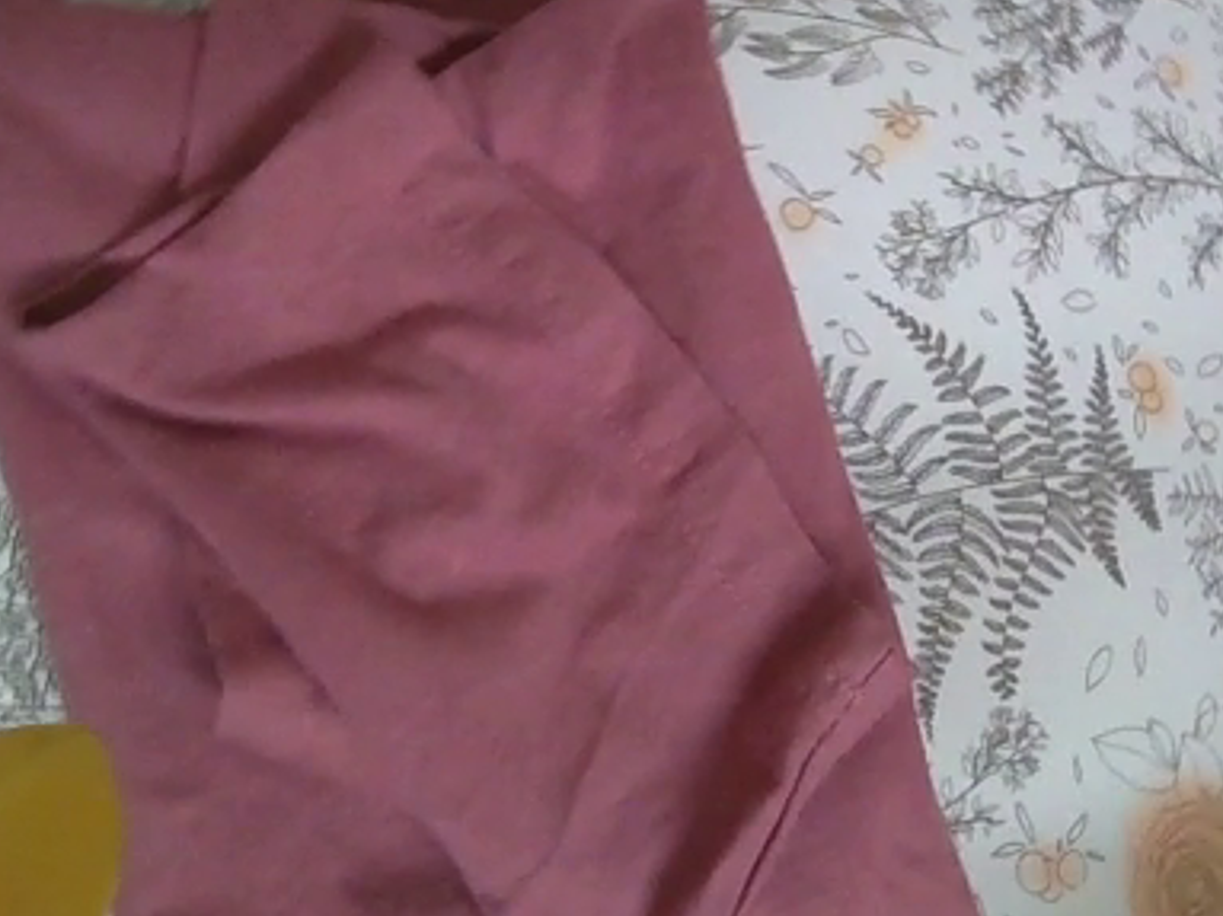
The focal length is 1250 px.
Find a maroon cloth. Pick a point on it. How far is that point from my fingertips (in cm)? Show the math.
Where the fingertips would meet: pixel (705, 772), depth: about 9.4 cm
Maroon cloth: pixel (467, 611), depth: about 22.6 cm
Ahead = object depth - fingertip depth = 22.6 - 9.4 = 13.2 cm
Right of the fingertips: about -4.1 cm
Down from the fingertips: about 1.9 cm
Total distance = sqrt(ahead^2 + right^2 + down^2) = sqrt(13.2^2 + (-4.1)^2 + 1.9^2) = 14.0 cm
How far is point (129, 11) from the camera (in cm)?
23.5
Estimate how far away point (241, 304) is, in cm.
23.3
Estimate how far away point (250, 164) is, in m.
0.24
